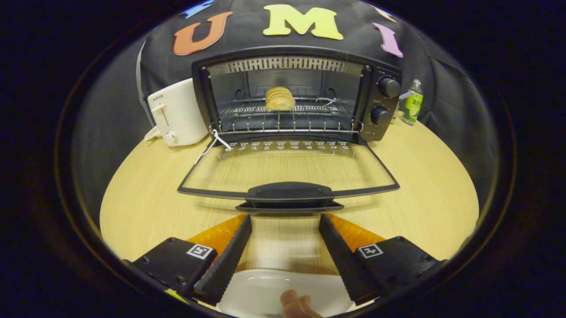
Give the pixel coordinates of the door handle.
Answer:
[289,192]

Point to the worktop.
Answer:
(420, 185)

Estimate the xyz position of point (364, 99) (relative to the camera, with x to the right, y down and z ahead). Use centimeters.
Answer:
(12.6, -11.5, 18.6)

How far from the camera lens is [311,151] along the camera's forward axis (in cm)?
23.9

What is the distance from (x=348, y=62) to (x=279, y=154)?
0.208 m

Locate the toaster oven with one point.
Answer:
(292, 95)

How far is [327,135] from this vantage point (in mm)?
251

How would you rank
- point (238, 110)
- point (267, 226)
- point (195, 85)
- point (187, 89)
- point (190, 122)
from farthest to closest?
point (238, 110) → point (190, 122) → point (187, 89) → point (195, 85) → point (267, 226)

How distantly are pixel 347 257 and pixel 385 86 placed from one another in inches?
9.79

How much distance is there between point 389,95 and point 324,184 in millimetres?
198

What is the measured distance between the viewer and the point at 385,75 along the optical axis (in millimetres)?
140

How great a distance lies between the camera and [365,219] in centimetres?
13.2

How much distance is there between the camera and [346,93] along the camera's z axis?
0.225 metres

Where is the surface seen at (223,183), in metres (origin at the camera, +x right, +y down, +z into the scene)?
(-0.086, 0.035, 0.178)

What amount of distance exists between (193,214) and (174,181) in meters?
0.086

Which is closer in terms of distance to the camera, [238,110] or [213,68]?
[213,68]

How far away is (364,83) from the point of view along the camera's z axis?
16.2cm

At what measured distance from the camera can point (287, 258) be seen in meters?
0.102

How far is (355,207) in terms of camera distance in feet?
0.483

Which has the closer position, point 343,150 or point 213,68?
point 213,68
